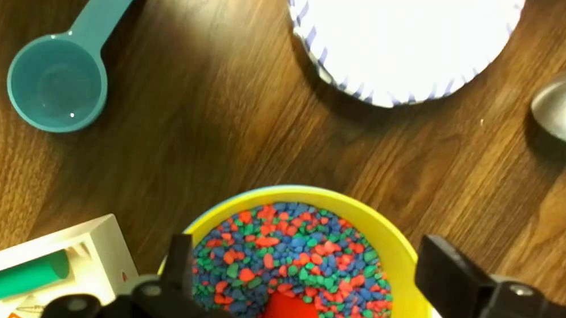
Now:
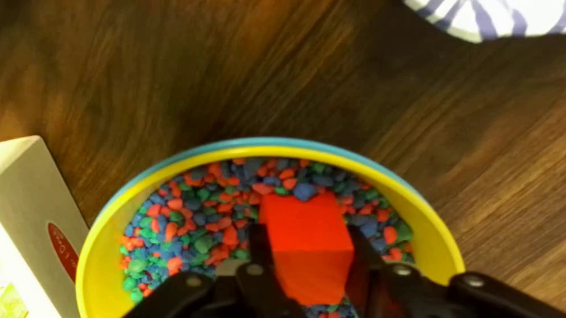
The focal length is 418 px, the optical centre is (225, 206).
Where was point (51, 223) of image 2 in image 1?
[123, 272]
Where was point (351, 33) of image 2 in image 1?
[318, 121]
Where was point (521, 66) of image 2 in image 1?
[428, 129]
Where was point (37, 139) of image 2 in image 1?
[111, 215]
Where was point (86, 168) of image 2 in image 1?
[145, 237]
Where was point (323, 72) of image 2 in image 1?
[306, 146]
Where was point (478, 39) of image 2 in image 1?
[391, 106]
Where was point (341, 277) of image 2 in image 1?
moved
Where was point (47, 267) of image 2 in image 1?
hidden
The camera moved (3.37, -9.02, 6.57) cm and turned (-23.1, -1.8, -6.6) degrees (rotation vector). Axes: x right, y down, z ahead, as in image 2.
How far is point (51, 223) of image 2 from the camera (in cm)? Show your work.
Match in image 1: (123, 272)
Lens distortion: small
With the camera's turn undone = (123, 272) rotated by (23.1, 1.8, 6.6) degrees = (138, 89)
Disparity in y = 89 - 223 = -134 px
Pixels from centre = 89 - 206 = -117 px
Depth = (focal length * move down - pixels from centre * move ahead) / disparity = (418 * (-9.02) - (-117) * 6.57) / (-134) = (-3770.36 - (-768.69)) / (-134) = -3001.67 / (-134) = 22.4 cm
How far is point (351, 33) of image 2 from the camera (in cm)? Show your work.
Match in image 1: (318, 121)
Lens distortion: small
With the camera's turn undone = (318, 121) rotated by (23.1, 1.8, 6.6) degrees = (373, -68)
Disparity in y = -68 - 33 = -101 px
Pixels from centre = -68 - 206 = -274 px
Depth = (focal length * move down - pixels from centre * move ahead) / disparity = (418 * (-9.02) - (-274) * 6.57) / (-101) = (-3770.36 - (-1800.18)) / (-101) = -1970.18 / (-101) = 19.5 cm
